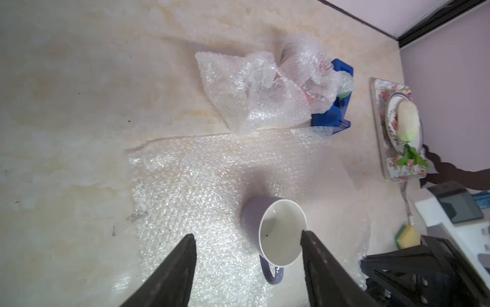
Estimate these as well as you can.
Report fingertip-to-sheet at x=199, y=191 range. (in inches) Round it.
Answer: Roughly 8 inches.
